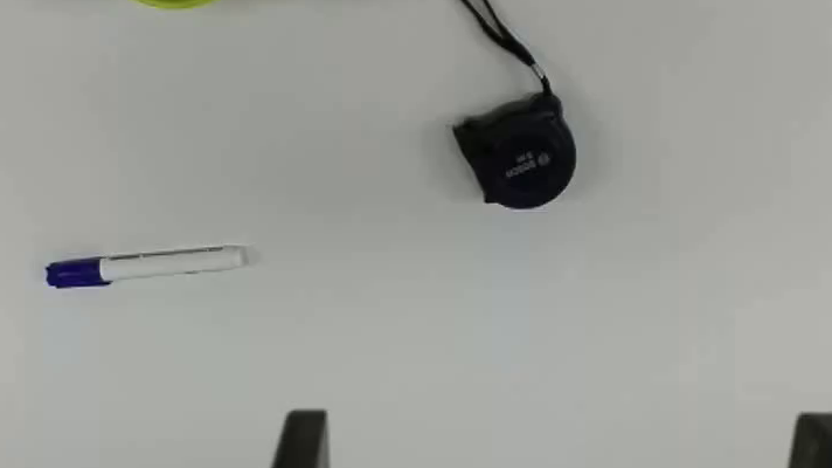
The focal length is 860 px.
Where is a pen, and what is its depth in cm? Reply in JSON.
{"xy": [99, 269], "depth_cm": 57.9}
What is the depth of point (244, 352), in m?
0.62
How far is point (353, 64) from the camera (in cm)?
50.6
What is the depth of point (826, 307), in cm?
60.1
